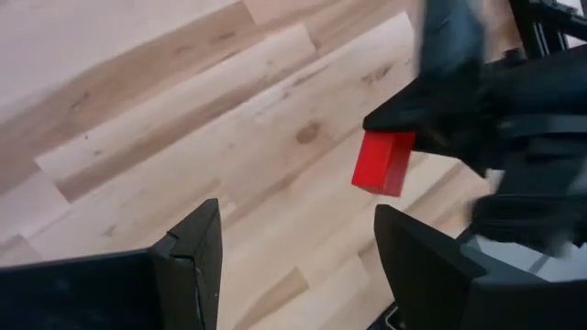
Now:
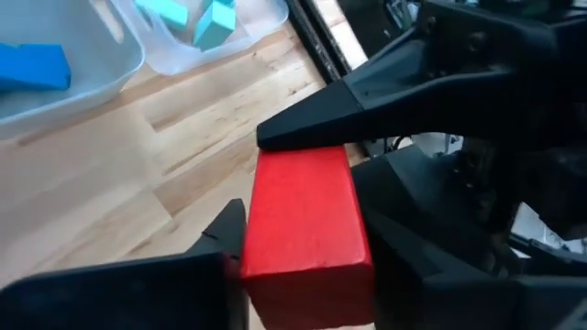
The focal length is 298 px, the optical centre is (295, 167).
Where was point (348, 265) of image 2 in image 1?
moved
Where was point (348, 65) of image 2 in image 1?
out of view
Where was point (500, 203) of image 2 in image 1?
moved
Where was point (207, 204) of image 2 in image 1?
out of view
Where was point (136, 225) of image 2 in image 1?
out of view
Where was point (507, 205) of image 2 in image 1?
moved
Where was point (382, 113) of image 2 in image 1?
moved
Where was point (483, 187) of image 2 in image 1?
moved
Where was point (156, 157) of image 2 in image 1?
out of view
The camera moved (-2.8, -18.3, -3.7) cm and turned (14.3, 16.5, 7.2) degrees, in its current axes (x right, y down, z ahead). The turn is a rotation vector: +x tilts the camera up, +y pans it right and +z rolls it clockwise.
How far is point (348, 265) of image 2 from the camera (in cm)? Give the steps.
Match in image 1: it moved, so can't triangulate
Estimated depth ≈ 6.6 cm
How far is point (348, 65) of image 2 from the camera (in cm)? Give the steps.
Match in image 1: out of view, so can't triangulate
Estimated depth ≈ 59.0 cm
